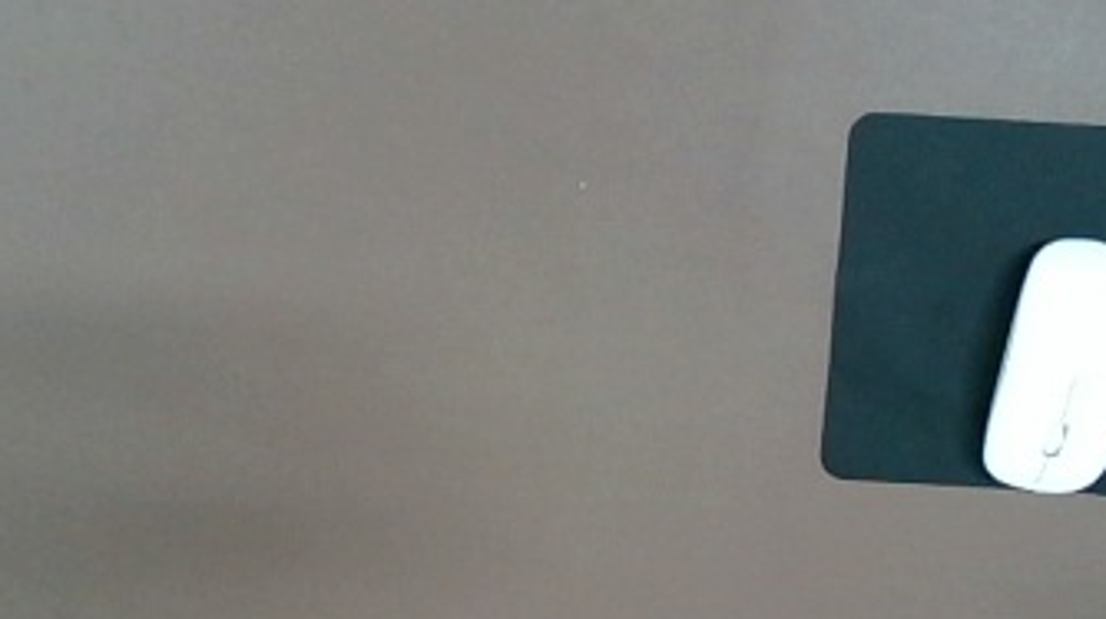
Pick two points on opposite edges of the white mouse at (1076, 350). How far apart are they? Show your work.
Actual size ≈ 11.0 cm
Opposite edges: (1042, 490), (1104, 242)
Apparent size = √((1104 - 1042)² + (490 - 242)²) = 256 px
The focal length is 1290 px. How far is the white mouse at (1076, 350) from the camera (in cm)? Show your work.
Distance = focal length × actual size / apparent size = 1290 × 11.0 / 256 = 55.4 cm
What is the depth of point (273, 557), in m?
0.596
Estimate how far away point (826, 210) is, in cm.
55.8
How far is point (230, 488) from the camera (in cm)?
59.0
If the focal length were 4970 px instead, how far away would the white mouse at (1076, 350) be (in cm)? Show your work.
Distance = focal length × actual size / apparent size = 4970 × 11.0 / 256 = 213.6 cm
